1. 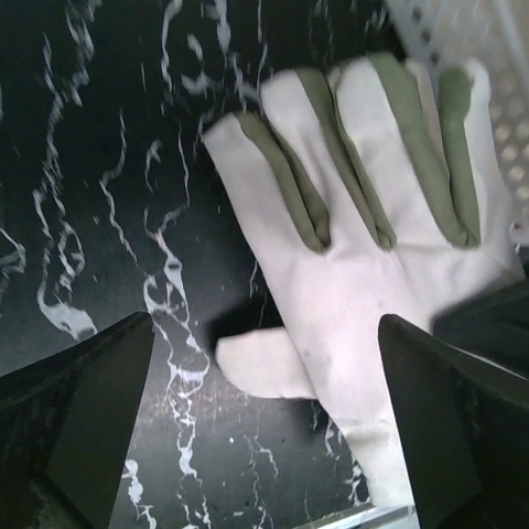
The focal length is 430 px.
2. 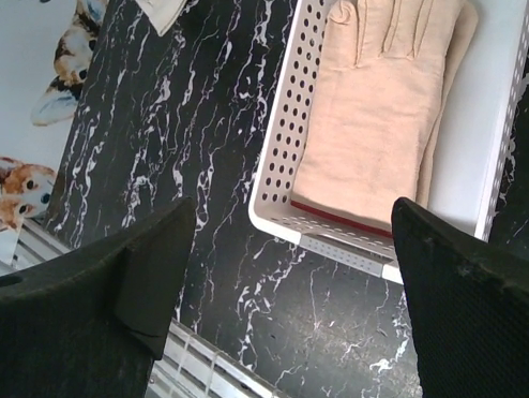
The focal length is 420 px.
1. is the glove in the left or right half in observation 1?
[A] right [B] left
[A]
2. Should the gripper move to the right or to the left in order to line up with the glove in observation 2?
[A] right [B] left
[A]
